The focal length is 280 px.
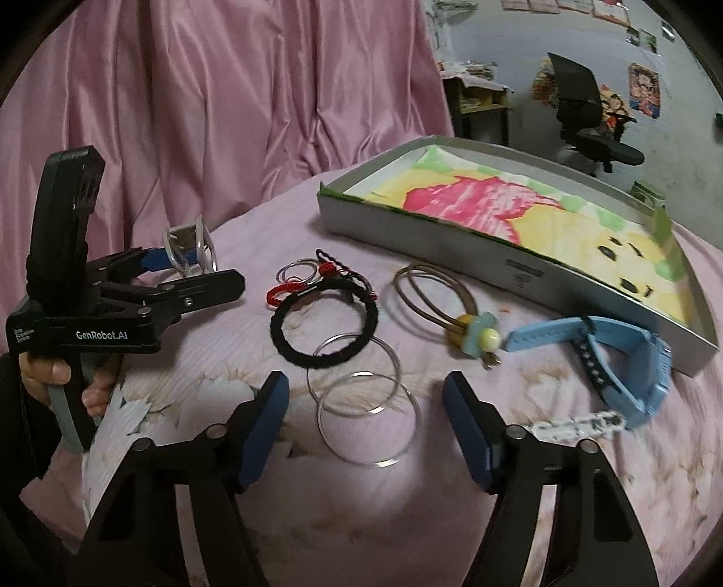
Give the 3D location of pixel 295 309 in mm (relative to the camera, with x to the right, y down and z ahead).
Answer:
(-40, 3, 157)

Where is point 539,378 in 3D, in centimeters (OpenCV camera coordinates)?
(9.4, 3.9, 12.4)

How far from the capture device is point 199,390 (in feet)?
0.371

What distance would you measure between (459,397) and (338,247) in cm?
15.2

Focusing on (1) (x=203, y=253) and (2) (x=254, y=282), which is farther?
(2) (x=254, y=282)

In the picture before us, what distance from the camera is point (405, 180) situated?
0.964 feet

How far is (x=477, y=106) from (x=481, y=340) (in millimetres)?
1283

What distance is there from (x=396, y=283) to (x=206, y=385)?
123 millimetres

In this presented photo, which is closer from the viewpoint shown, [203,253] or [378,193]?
[203,253]

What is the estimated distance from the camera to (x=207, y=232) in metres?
0.162

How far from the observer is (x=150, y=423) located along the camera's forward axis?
0.100 metres

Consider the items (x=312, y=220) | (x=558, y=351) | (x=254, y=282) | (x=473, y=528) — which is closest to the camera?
(x=473, y=528)

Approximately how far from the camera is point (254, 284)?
18.3 cm

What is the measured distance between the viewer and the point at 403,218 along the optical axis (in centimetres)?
17.4

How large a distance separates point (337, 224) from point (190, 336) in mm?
139

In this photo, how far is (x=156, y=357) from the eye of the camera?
0.132 m

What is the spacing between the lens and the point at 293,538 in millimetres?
70

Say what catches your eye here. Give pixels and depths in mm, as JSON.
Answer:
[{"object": "shallow grey cardboard tray", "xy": [475, 244], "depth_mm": 154}]
